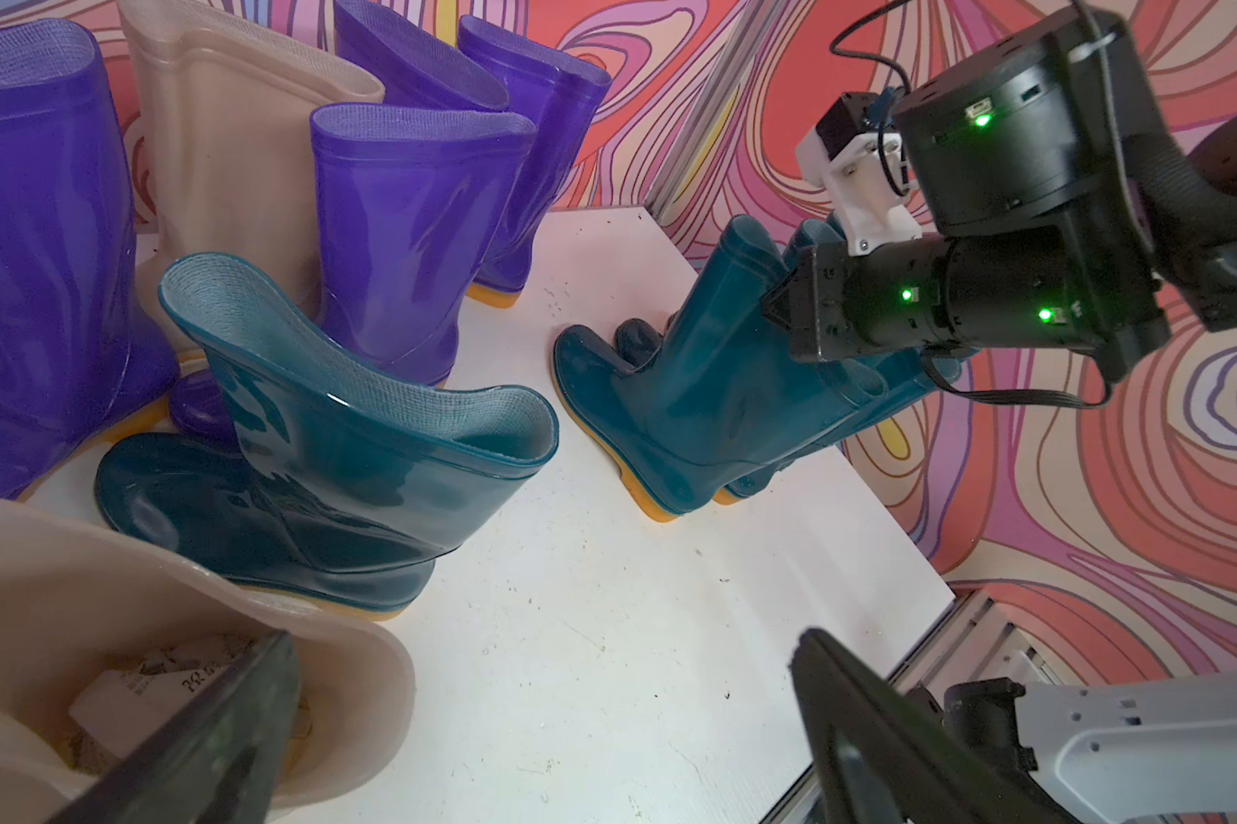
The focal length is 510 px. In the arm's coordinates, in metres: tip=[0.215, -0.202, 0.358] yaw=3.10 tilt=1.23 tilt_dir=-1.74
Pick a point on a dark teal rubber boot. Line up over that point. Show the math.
Dark teal rubber boot: pixel (377, 466)
Where the gripper would land: (357, 809)
Gap right in the image ≈ -0.038 m (measured in the arm's xy plane; from this camera angle, the point appears right of the landing spot)
Gap up in the image ≈ 0.094 m
Image right, in the arm's axes = (cos(yaw), sin(yaw)) = (cos(3.10), sin(3.10)) = (-0.999, 0.042)
Image up, in the arm's axes = (-sin(yaw), cos(yaw)) = (-0.042, -0.999)
Move = gap right · image right + gap up · image up = -0.038 · (-0.999, 0.042) + 0.094 · (-0.042, -0.999) = (0.034, -0.096) m
Goal = tip + move = (0.215, -0.202) + (0.034, -0.096) = (0.249, -0.298) m
Length of the move = √(0.034² + (-0.096)²) = 0.102 m
Lined up already (within 0.02 m)? 0.102 ≥ 0.02, so no
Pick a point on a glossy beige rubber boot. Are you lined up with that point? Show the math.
Glossy beige rubber boot: pixel (230, 83)
Where the gripper would land: (357, 809)
Gap right in the image ≈ -0.185 m
Gap up in the image ≈ 0.329 m
Image right, in the arm's axes = (cos(yaw), sin(yaw)) = (cos(3.10), sin(3.10)) = (-0.999, 0.042)
Image up, in the arm's axes = (-sin(yaw), cos(yaw)) = (-0.042, -0.999)
Move = gap right · image right + gap up · image up = -0.185 · (-0.999, 0.042) + 0.329 · (-0.042, -0.999) = (0.171, -0.336) m
Goal = tip + move = (0.215, -0.202) + (0.171, -0.336) = (0.386, -0.538) m
Length of the move = √(0.171² + (-0.336)²) = 0.377 m
Lined up (within 0.02 m)? 0.377 ≥ 0.02, so no
